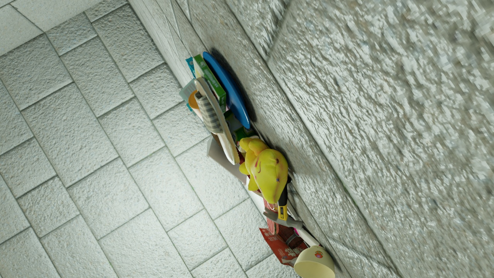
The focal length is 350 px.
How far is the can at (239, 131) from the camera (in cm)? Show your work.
Edge pixels: (230, 109), (258, 138)
Physical size across the view ≈ 11.5 cm
Apparent size = sqrt((258 - 230)^2 + (138 - 109)^2) = 40 px
Distance from the camera = focal length * physical size / apparent size = 350 * 11.5 / 40 = 100.6 cm
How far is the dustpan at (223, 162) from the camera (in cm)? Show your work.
Edge pixels: (207, 143), (246, 184)
Physical size across the view ≈ 23.0 cm
Apparent size = sqrt((246 - 207)^2 + (184 - 143)^2) = 57 px
Distance from the camera = focal length * physical size / apparent size = 350 * 23.0 / 57 = 141.2 cm
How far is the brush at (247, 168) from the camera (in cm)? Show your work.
Edge pixels: (255, 146), (253, 191)
Physical size across the view ≈ 13.4 cm
Apparent size = sqrt((255 - 253)^2 + (191 - 146)^2) = 45 px
Distance from the camera = focal length * physical size / apparent size = 350 * 13.4 / 45 = 104.2 cm
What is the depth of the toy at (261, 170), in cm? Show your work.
Edge pixels: (241, 139), (276, 203)
Physical size across the view ≈ 18.3 cm
Apparent size = sqrt((276 - 241)^2 + (203 - 139)^2) = 73 px
Distance from the camera = focal length * physical size / apparent size = 350 * 18.3 / 73 = 87.7 cm
